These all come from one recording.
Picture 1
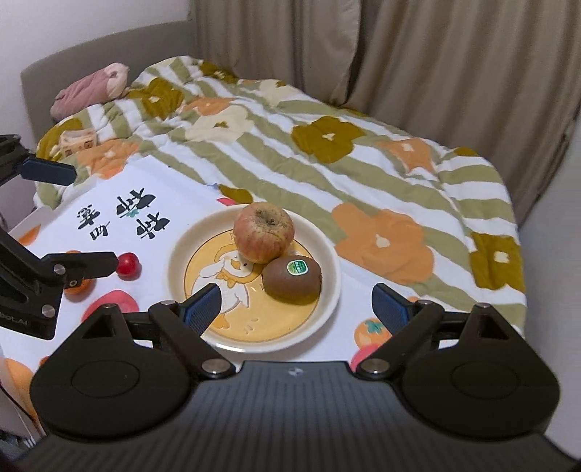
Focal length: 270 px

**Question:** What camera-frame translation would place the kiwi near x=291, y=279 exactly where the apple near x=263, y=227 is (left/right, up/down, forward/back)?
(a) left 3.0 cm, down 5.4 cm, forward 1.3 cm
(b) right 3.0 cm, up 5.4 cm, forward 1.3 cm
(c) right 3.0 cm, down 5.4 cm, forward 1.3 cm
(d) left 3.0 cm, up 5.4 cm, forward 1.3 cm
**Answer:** (d)

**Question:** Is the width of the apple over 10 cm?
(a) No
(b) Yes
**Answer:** (a)

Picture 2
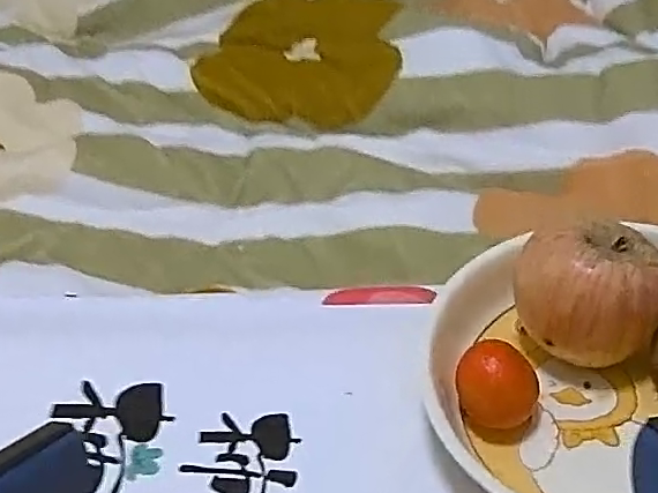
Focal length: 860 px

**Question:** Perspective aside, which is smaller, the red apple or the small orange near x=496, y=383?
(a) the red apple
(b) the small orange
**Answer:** (b)

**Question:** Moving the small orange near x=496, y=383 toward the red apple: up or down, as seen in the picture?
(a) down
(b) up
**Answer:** (b)

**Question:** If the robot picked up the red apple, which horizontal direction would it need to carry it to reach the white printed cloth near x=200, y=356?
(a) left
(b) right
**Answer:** (a)

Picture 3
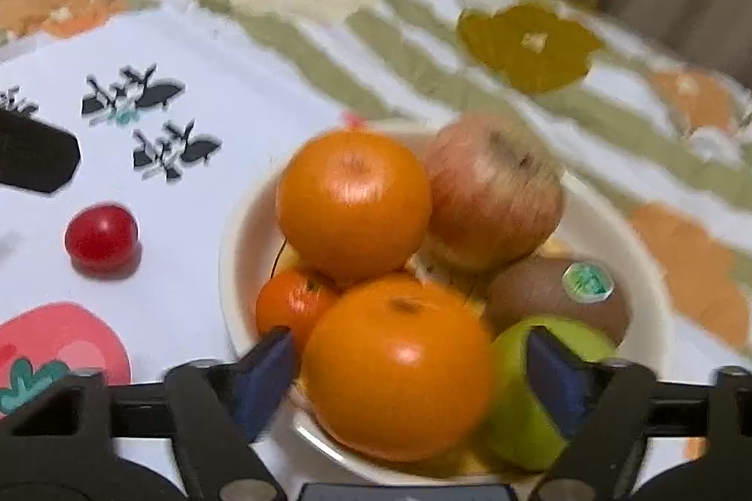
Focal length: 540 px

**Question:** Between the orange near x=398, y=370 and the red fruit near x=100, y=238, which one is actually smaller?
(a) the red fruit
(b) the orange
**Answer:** (a)

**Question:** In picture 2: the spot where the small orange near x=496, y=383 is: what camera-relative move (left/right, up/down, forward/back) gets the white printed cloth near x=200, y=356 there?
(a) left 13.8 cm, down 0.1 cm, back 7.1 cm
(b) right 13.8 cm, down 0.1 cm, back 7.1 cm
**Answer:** (b)

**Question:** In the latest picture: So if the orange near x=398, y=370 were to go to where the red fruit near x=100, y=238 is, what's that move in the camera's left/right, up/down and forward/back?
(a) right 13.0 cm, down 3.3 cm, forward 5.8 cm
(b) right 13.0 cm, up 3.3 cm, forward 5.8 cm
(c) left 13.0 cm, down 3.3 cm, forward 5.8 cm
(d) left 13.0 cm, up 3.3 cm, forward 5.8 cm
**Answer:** (d)

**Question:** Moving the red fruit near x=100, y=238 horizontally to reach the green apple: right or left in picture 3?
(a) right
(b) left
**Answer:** (a)

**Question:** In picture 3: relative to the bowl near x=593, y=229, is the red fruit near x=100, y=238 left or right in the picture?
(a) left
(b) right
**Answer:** (a)

